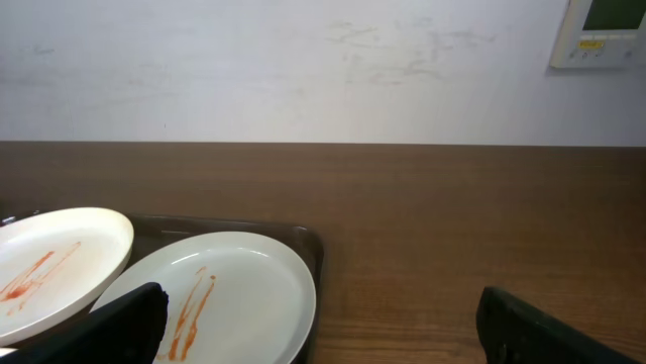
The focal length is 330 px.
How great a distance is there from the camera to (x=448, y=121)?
1.986 feet

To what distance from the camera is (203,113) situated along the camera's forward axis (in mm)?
619

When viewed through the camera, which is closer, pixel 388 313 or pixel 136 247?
pixel 388 313

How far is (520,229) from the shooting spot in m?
0.398

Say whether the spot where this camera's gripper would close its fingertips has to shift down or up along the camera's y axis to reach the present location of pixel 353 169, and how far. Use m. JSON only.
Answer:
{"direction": "up", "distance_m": 0.054}

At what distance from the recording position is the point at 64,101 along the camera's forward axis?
62.2 cm

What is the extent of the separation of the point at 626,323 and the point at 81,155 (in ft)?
2.608

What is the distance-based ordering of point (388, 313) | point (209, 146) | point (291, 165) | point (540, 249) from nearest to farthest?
point (388, 313) → point (540, 249) → point (291, 165) → point (209, 146)

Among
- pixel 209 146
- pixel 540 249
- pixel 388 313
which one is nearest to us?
pixel 388 313

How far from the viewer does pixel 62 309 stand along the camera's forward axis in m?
0.280

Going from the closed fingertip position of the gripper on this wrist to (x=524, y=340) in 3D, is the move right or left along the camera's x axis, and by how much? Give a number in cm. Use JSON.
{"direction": "right", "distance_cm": 4.6}

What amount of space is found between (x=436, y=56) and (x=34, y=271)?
24.28 inches

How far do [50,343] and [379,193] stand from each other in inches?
17.19

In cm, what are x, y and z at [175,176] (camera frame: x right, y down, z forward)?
(-23.3, -0.7, 52.6)

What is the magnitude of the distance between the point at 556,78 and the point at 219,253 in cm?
61.0

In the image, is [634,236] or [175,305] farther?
[634,236]

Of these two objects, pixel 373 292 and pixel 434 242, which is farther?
pixel 434 242

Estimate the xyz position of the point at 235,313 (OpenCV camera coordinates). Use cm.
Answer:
(-7.5, 11.8, 28.9)

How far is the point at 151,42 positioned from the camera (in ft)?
1.841

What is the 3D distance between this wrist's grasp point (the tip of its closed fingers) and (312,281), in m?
0.212

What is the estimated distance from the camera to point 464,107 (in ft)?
1.939

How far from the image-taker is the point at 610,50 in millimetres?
525

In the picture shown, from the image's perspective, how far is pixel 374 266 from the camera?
34.4 cm

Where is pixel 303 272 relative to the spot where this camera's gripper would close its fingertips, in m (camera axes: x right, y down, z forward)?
(-0.016, 0.052, 0.217)

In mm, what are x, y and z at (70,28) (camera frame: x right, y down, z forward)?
(-430, -261, 557)

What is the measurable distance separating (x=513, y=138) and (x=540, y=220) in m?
0.256

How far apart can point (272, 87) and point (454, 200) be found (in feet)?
1.188
